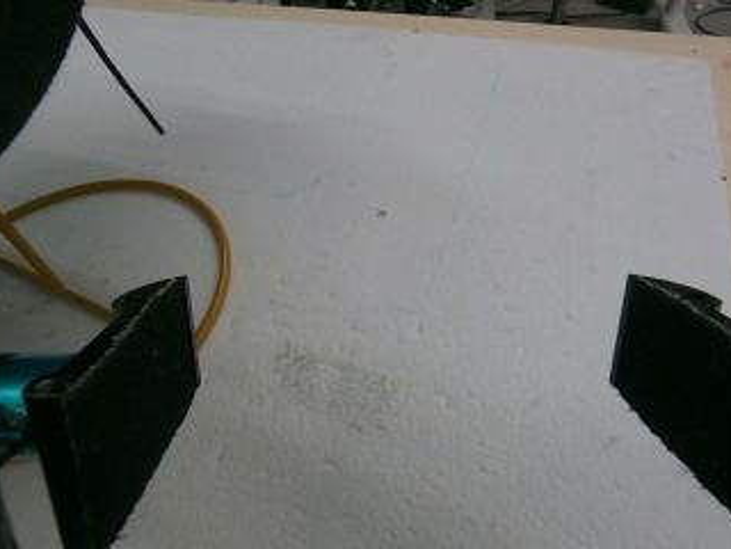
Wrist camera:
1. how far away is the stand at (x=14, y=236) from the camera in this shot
196 mm
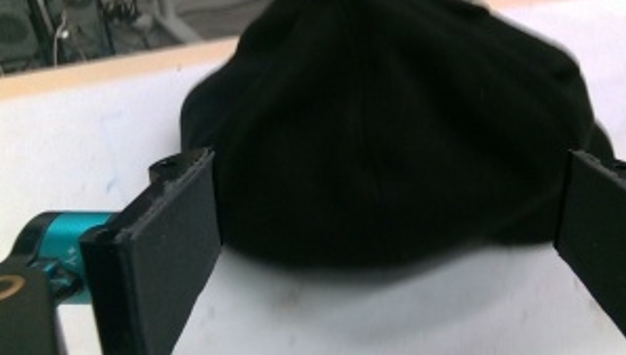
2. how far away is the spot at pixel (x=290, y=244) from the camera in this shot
199 mm
